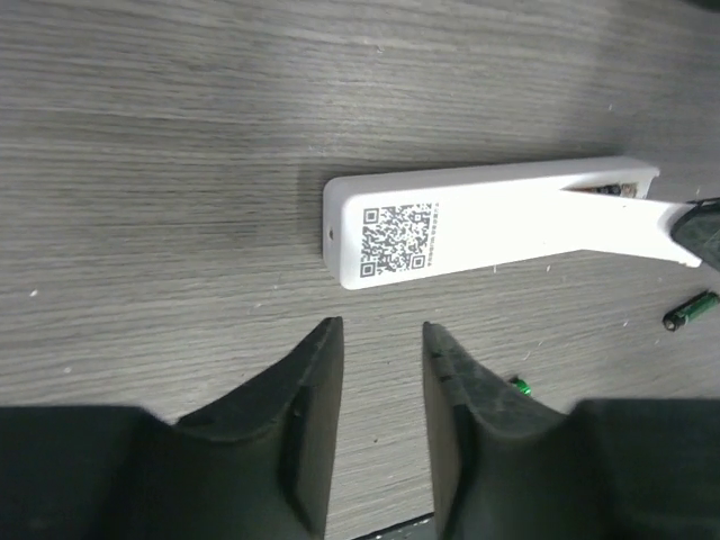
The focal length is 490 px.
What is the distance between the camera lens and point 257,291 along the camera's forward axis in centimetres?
17.9

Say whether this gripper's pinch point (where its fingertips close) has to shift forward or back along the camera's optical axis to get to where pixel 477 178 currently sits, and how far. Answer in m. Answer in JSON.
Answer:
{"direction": "forward", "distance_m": 0.023}

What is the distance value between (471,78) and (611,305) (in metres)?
0.173

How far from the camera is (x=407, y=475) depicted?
27.3 centimetres

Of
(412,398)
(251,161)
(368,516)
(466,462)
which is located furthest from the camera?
(368,516)

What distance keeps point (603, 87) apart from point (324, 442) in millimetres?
183

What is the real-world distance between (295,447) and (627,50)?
20.6 cm

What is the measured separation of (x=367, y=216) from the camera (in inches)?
6.17

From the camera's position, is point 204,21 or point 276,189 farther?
point 276,189

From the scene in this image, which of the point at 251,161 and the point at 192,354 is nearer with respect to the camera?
the point at 251,161

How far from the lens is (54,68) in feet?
0.412

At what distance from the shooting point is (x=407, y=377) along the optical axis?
0.233 m

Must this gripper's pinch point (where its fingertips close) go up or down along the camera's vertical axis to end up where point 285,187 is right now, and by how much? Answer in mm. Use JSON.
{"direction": "up", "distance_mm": 46}

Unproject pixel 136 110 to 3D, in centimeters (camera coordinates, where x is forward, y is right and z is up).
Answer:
(13.7, -6.1, 4.4)

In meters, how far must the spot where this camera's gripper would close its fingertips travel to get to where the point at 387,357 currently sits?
0.075

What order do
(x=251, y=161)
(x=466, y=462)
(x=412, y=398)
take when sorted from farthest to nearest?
1. (x=412, y=398)
2. (x=251, y=161)
3. (x=466, y=462)

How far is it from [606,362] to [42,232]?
30.6 cm

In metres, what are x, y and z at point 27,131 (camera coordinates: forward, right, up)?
(0.130, -0.086, 0.036)

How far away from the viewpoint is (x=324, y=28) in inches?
5.71

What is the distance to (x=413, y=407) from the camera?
24.6cm

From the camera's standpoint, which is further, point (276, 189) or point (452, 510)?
point (276, 189)

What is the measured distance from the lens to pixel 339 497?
0.843ft

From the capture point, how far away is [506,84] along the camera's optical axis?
0.178m

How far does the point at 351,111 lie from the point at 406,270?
0.057 metres

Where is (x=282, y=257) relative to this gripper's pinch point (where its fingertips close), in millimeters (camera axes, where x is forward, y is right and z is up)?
(27, -33, 23)

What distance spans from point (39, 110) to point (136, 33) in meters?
0.032

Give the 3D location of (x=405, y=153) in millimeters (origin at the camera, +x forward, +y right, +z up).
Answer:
(175, 17, 42)
